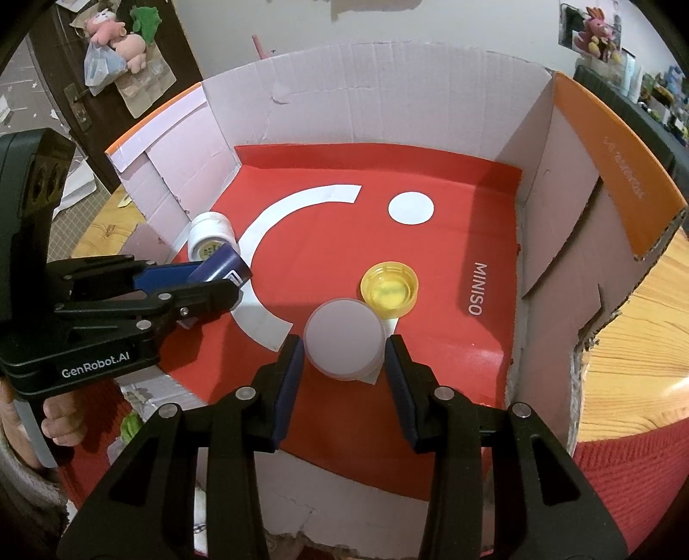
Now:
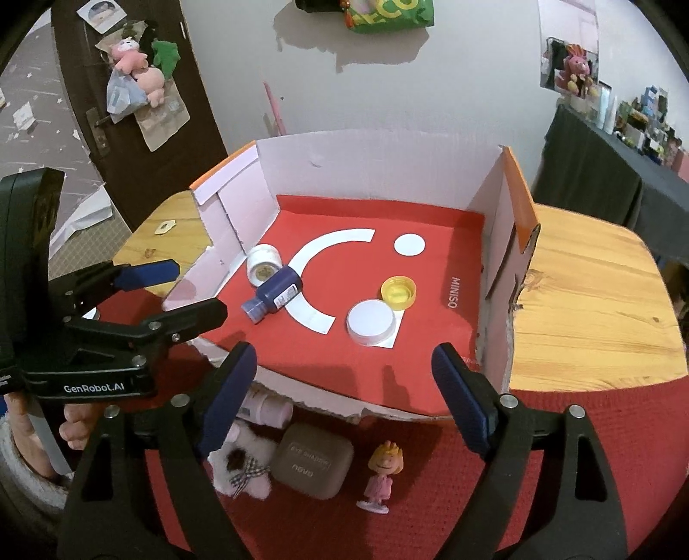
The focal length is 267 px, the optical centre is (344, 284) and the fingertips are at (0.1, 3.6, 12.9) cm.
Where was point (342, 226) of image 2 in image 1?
[317, 182]
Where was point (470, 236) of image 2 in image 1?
[501, 199]
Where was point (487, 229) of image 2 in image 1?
[523, 190]
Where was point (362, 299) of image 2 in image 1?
[335, 295]
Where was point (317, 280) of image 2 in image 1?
[275, 261]
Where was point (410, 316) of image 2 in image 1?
[407, 329]
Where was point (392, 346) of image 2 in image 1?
[376, 382]
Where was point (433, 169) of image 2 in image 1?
[447, 99]
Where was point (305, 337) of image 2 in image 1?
[248, 355]
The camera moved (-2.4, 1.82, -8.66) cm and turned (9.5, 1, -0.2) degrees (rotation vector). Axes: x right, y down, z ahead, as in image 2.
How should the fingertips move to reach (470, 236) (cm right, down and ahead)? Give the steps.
Same point in image 1: (501, 199)
Lens distortion: too large to triangulate
Depth by eye ≈ 25.8 cm
Right of the camera ≈ 13.5 cm
Down from the camera ≈ -5.2 cm
From the fingertips = (right, down, depth) - fingertips = (13.5, -5.2, 25.8) - (0.1, 3.6, 12.9) = (13.4, -8.8, 12.9) cm
Would closing now pinch that exact spot? no
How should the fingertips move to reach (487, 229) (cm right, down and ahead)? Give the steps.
Same point in image 1: (523, 190)
Lens distortion: too large to triangulate
Depth by eye ≈ 25.0 cm
Right of the camera ≈ 15.2 cm
Down from the camera ≈ -5.9 cm
From the fingertips = (right, down, depth) - fingertips = (15.2, -5.9, 25.0) - (0.1, 3.6, 12.9) = (15.1, -9.5, 12.1) cm
Would closing now pinch that exact spot? no
